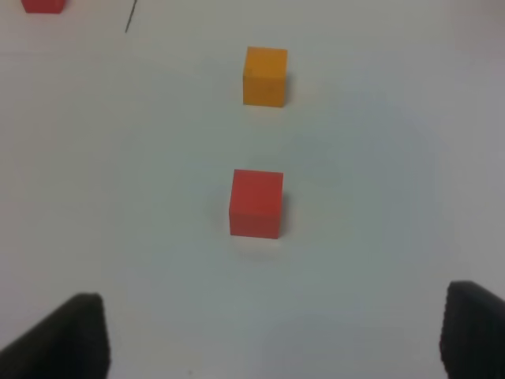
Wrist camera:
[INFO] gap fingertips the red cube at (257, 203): 10 in
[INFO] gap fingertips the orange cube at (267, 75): 14 in
